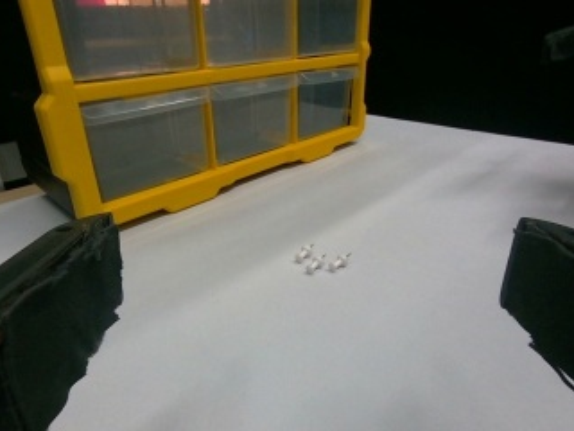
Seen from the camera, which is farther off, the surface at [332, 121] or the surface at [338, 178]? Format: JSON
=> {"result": "surface at [332, 121]"}
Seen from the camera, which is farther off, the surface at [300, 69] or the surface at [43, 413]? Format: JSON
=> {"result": "surface at [300, 69]"}
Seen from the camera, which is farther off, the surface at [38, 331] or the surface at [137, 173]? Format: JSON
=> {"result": "surface at [137, 173]"}
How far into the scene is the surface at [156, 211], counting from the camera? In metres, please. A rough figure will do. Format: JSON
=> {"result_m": 0.36}
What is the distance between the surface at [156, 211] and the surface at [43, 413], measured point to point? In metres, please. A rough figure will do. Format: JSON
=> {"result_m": 0.31}
